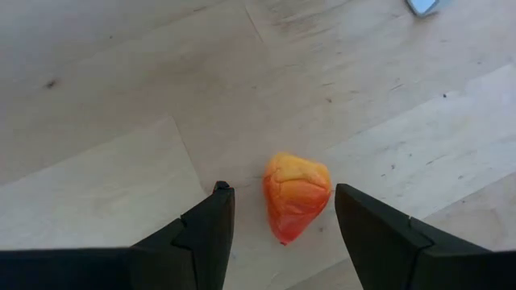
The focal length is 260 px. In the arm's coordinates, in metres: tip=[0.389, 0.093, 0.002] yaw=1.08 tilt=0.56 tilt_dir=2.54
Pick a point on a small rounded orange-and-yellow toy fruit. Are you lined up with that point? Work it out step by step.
Small rounded orange-and-yellow toy fruit: at (296, 177)
Where the gripper would land: (284, 193)
Error right in the picture: about 0.004 m
Error up in the picture: about 0.005 m
Picture right, in the arm's axes = (cos(yaw), sin(yaw)) = (cos(1.08), sin(1.08)) = (0.471, 0.882)
Picture up, in the arm's axes = (-sin(yaw), cos(yaw)) = (-0.882, 0.471)
Move = error right * picture right + error up * picture up = 0.004 * (0.471, 0.882) + 0.005 * (-0.882, 0.471) = (-0.003, 0.006) m
Goal = tip + move = (0.389, 0.093) + (-0.003, 0.006) = (0.386, 0.099) m
Length of the move = sqrt((-0.003)^2 + 0.006^2) = 0.007 m
Lined up (within 0.02 m)? 0.007 < 0.02, so yes
